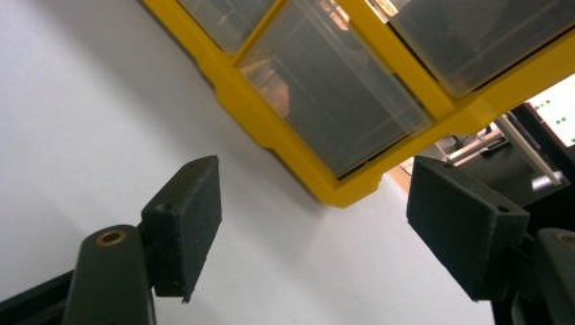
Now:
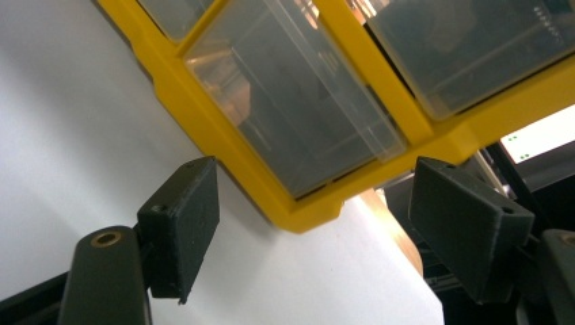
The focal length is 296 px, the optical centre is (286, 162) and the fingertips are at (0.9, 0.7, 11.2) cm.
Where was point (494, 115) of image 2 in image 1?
[506, 87]
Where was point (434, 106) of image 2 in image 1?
[455, 86]
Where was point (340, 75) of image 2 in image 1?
[370, 67]
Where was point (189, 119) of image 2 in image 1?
[245, 117]
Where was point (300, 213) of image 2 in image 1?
[343, 189]
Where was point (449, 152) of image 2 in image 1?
[469, 122]
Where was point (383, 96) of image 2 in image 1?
[408, 81]
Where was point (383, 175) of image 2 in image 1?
[413, 148]
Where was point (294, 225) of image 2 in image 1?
[339, 200]
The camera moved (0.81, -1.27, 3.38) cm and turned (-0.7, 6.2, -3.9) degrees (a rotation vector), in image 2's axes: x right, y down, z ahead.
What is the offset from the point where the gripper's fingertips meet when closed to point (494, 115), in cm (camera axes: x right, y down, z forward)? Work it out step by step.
Match in image 1: (506, 87)
Lens distortion: small
Corrected for the turn = (506, 87) rotated by (0.7, -6.2, 3.9) degrees = (465, 102)
Disparity in x = 465 - 494 = -29 px
Pixels from centre = 465 - 286 = 179 px
Depth = (focal length * move right - pixels from centre * move ahead) / disparity = (296 * 0.81 - 179 * 3.38) / (-29) = (239.76 - 605.02) / (-29) = -365.26 / (-29) = 12.6 cm
Right of the camera = (x - centre x) * depth / focal length = (494 - 286) * 12.6 / 296 = 8.9 cm
Down from the camera = (y - centre y) * depth / focal length = (115 - 162) * 12.6 / 296 = -2.0 cm
From the fingertips = (right, down, depth) - fingertips = (8.9, -2.0, 12.6) - (0.9, 0.7, 11.2) = (8.0, -2.7, 1.4) cm
Between the fingers? no
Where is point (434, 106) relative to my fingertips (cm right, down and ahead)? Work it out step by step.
Match in image 1: (455, 86)
Lens distortion: small
Corrected for the turn = (455, 86) rotated by (0.7, -6.2, 3.9) degrees = (420, 96)
Disparity in x = 420 - 434 = -14 px
Pixels from centre = 420 - 286 = 134 px
Depth = (focal length * move right - pixels from centre * move ahead) / disparity = (296 * 0.81 - 134 * 3.38) / (-14) = (239.76 - 452.92) / (-14) = -213.16 / (-14) = 15.2 cm
Right of the camera = (x - centre x) * depth / focal length = (434 - 286) * 15.2 / 296 = 7.6 cm
Down from the camera = (y - centre y) * depth / focal length = (106 - 162) * 15.2 / 296 = -2.9 cm
From the fingertips = (right, down, depth) - fingertips = (7.6, -2.9, 15.2) - (0.9, 0.7, 11.2) = (6.7, -3.6, 4.0) cm
Between the fingers? no
